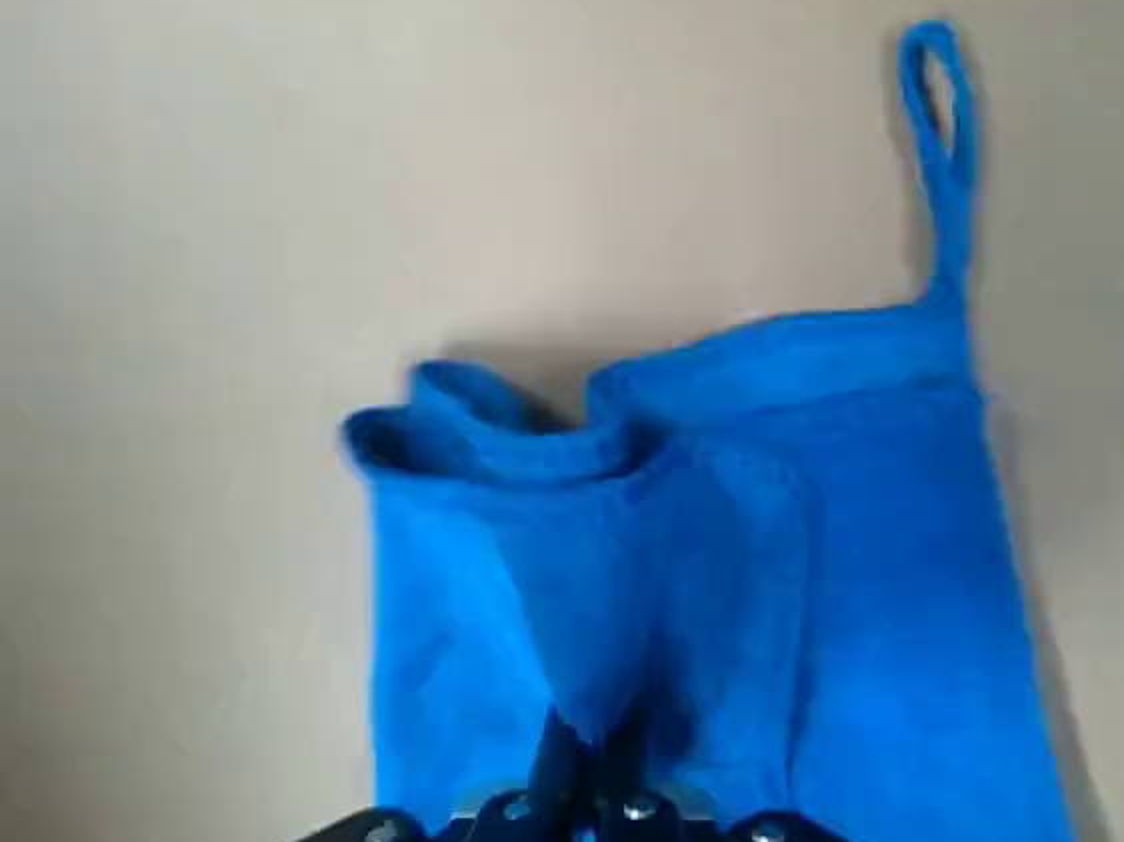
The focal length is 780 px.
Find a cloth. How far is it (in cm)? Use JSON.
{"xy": [763, 547], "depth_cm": 15.6}
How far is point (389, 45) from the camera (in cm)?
15.5
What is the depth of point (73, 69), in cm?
17.1
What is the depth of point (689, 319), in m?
0.16
